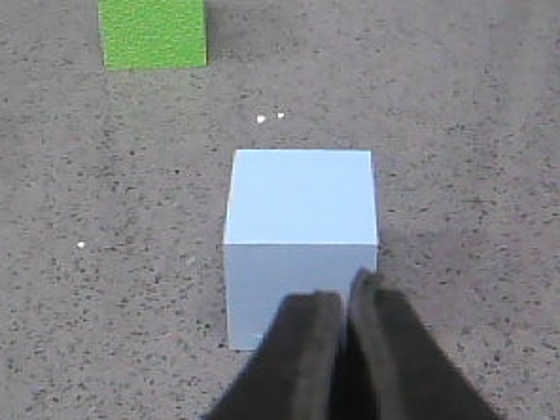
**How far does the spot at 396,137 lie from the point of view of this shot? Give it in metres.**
0.517 m

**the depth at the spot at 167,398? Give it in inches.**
15.0 in

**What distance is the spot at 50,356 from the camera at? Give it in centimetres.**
40.0 cm

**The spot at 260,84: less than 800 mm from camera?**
Yep

